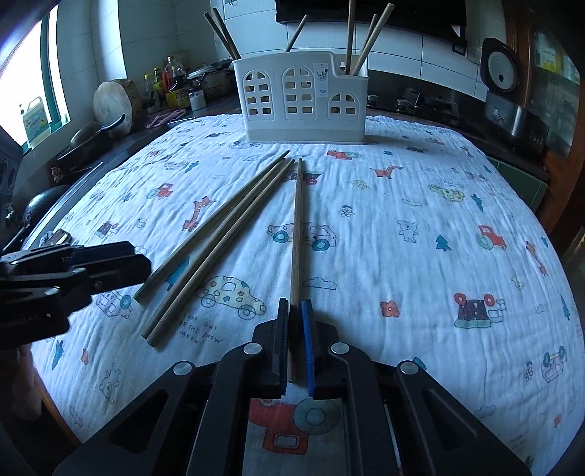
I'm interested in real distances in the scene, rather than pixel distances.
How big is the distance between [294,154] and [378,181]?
12.0cm

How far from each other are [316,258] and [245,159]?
19.4 centimetres

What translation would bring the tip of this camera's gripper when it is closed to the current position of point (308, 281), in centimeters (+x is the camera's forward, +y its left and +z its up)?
(1.7, -1.0, 1.6)

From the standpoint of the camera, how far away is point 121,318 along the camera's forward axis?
0.131 m

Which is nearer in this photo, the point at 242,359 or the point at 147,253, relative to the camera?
the point at 242,359

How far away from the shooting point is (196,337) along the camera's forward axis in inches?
4.79

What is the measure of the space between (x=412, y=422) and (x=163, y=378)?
0.261ft

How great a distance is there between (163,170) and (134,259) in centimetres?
25.2

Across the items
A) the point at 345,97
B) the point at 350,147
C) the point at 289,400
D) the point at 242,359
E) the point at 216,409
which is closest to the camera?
the point at 216,409

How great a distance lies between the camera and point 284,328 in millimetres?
95

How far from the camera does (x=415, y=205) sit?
194mm

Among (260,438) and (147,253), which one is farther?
(147,253)

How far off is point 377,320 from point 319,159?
8.23 inches

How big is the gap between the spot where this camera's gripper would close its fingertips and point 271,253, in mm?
51

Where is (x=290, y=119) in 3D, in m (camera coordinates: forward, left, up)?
(0.294, 0.001, 0.191)

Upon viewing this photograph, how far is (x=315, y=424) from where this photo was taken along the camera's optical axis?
8.5cm

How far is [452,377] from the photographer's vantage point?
0.090m

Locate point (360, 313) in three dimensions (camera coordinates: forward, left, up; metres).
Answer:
(0.127, -0.042, -0.039)

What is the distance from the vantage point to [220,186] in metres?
0.239

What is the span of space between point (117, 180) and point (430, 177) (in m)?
0.506

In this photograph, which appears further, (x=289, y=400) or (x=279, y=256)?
(x=279, y=256)

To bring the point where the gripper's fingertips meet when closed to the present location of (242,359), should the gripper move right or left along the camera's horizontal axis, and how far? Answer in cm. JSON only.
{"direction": "left", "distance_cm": 1.8}

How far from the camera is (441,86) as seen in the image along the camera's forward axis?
704mm

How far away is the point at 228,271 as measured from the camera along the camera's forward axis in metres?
0.156

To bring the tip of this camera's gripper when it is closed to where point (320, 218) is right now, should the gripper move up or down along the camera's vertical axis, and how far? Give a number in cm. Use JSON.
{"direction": "up", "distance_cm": 6.3}

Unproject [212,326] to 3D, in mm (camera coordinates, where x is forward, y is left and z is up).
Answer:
(127, 49, -47)

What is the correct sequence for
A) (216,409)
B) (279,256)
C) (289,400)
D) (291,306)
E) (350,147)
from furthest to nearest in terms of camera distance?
(350,147) → (279,256) → (291,306) → (289,400) → (216,409)
